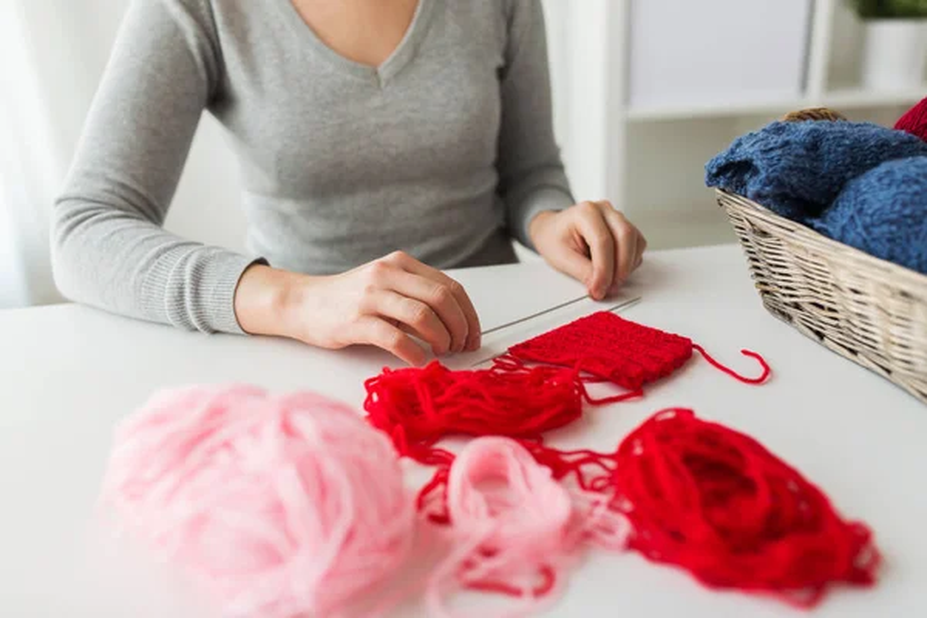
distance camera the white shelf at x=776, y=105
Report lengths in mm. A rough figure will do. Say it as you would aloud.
one thousand three hundred eighty-seven millimetres
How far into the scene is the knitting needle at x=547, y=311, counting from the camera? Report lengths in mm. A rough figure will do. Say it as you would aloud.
seven hundred ninety millimetres
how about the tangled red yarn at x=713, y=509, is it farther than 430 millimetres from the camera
yes
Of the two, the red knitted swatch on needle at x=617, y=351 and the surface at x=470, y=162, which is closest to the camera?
the red knitted swatch on needle at x=617, y=351
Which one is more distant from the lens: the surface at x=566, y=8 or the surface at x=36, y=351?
the surface at x=566, y=8
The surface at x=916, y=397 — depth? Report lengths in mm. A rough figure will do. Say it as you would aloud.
six hundred fifty-six millimetres
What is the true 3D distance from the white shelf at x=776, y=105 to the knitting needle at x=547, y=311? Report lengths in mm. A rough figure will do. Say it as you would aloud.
seven hundred seven millimetres
